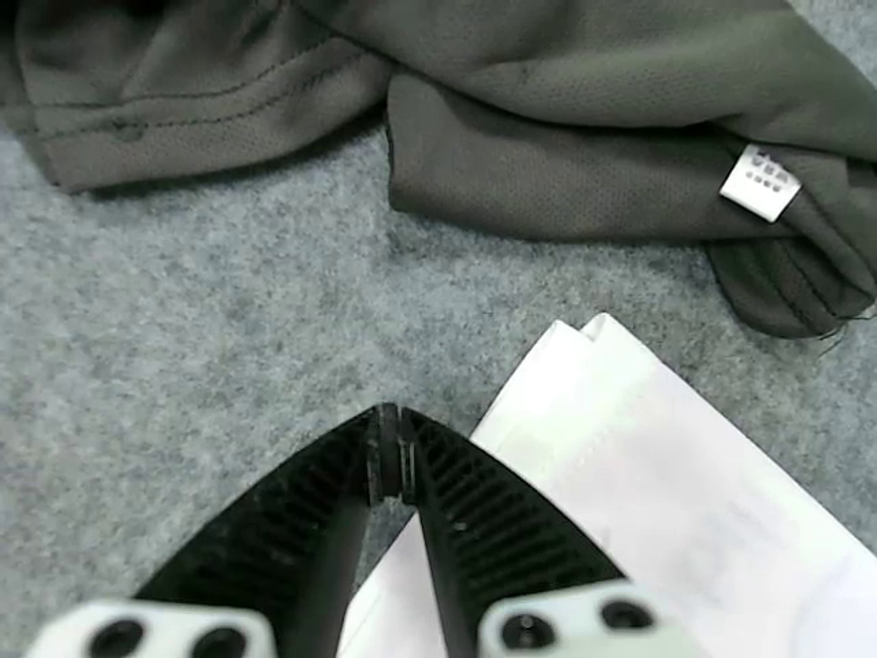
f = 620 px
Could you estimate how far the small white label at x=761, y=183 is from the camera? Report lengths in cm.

Roughly 14.0cm.

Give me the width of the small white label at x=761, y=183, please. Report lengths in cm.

Roughly 1.4cm.

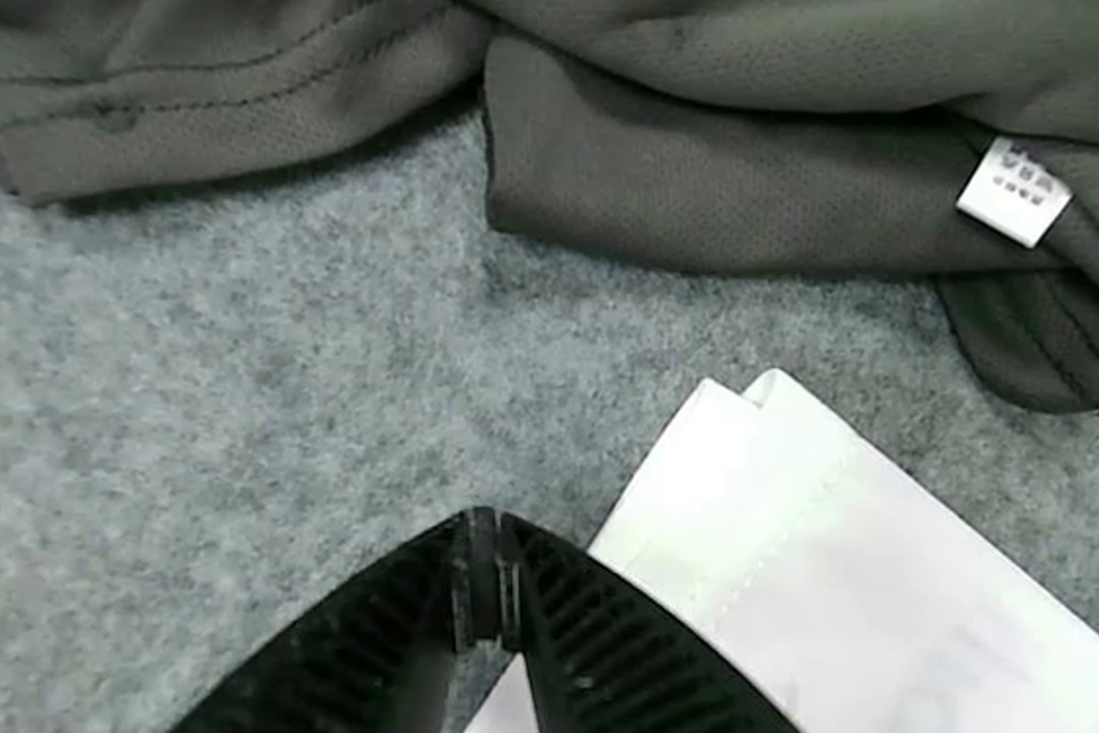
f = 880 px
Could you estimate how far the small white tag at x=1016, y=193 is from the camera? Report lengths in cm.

Roughly 14.0cm.

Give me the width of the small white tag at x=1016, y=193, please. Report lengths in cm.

Roughly 1.4cm.

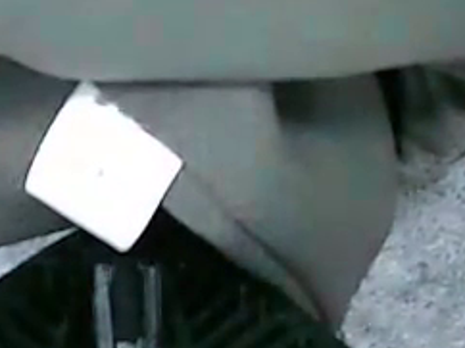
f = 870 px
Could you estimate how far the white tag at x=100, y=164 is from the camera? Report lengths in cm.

Roughly 13.6cm.

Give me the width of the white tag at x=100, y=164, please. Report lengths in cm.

Roughly 2.1cm.

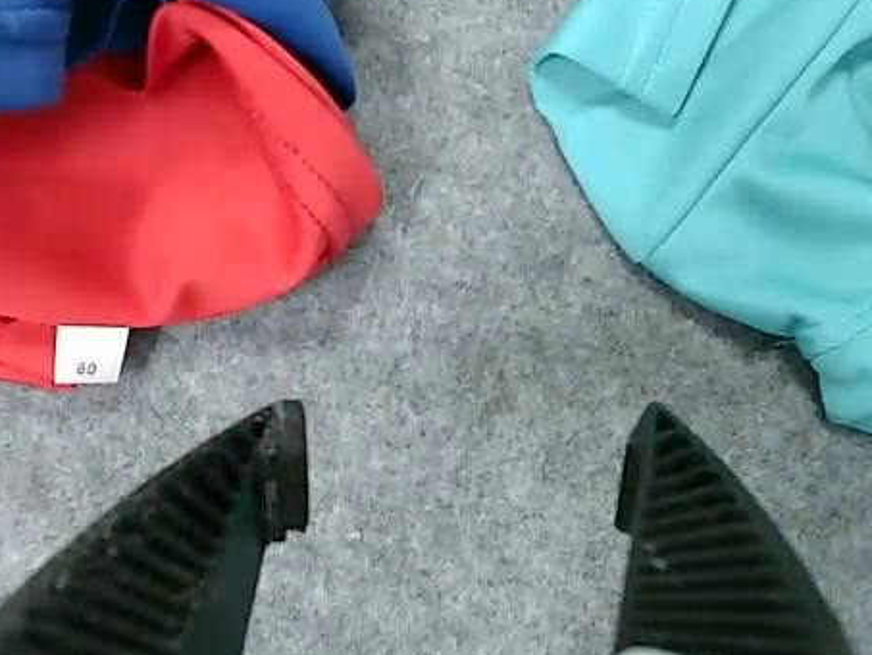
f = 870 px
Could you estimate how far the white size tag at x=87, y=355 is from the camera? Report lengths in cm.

Roughly 20.2cm.

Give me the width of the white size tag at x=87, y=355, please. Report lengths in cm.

Roughly 1.5cm.

